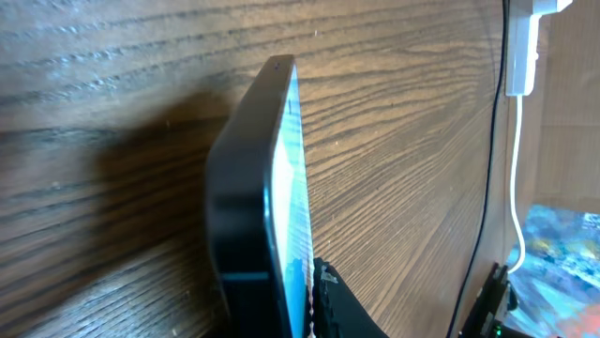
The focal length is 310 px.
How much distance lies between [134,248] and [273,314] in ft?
0.212

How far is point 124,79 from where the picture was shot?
90mm

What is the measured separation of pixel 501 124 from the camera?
1.436 feet

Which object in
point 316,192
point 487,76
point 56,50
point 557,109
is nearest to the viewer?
point 56,50

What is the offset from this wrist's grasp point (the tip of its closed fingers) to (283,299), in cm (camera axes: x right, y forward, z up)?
(-0.2, -4.1, 1.0)

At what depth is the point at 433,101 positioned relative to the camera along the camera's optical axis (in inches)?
10.03

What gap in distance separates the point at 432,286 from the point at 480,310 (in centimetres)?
19.6

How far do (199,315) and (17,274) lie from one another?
0.059 meters

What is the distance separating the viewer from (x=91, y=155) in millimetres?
86

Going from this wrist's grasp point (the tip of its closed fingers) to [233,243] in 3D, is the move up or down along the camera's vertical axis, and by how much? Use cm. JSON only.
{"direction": "up", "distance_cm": 2.2}

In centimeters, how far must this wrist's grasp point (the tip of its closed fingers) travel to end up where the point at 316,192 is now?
6.8

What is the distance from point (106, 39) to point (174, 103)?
2.5 cm

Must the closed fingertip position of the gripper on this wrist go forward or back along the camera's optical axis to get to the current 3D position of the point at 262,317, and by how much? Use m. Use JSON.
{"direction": "back", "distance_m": 0.040}

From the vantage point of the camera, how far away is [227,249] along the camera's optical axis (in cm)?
5.0

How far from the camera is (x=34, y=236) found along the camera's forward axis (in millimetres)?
79

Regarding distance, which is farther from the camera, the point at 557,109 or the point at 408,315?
the point at 557,109

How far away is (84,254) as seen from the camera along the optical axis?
0.288 feet

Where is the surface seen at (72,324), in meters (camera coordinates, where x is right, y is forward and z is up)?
(-0.066, 0.088, -0.045)

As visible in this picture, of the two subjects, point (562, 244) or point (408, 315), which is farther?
point (562, 244)

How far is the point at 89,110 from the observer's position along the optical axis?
0.085 metres

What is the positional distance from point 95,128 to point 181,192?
3.3 centimetres

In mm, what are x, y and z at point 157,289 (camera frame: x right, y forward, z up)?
(-49, 105, -41)

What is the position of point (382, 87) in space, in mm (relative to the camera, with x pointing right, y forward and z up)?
(52, 195, 52)

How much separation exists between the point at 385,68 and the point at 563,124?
2.522 feet

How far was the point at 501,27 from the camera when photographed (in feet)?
1.247

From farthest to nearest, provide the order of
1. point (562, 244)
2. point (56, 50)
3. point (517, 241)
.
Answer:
point (562, 244) → point (517, 241) → point (56, 50)

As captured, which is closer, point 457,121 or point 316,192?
point 316,192
